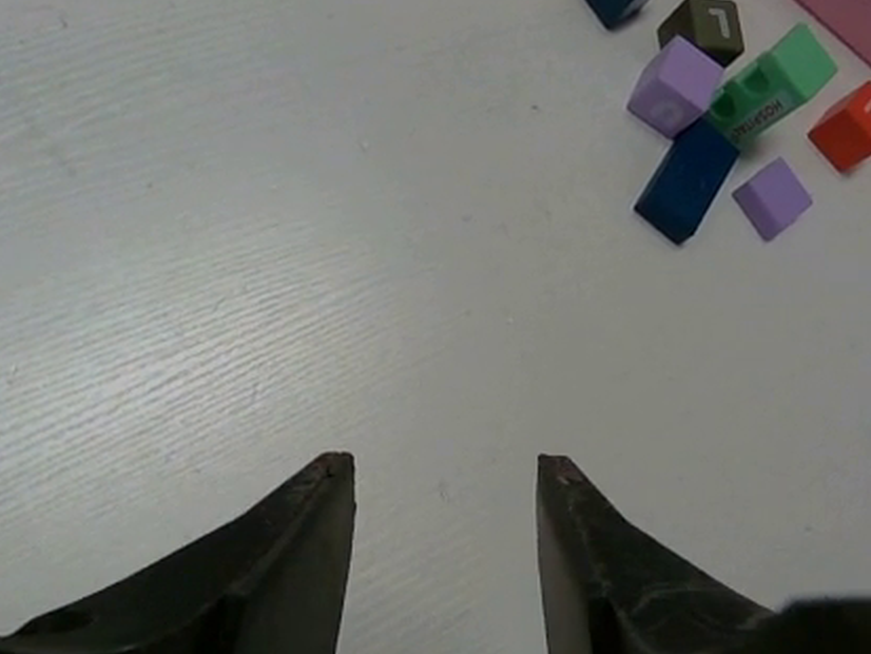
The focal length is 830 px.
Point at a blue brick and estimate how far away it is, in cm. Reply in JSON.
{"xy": [690, 176], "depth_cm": 40.3}
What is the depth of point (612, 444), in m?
0.374
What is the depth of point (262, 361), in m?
0.327
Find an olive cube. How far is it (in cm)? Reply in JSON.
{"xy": [705, 22], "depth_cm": 40.7}
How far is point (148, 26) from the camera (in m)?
0.338
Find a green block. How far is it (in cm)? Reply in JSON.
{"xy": [794, 70], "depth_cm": 37.9}
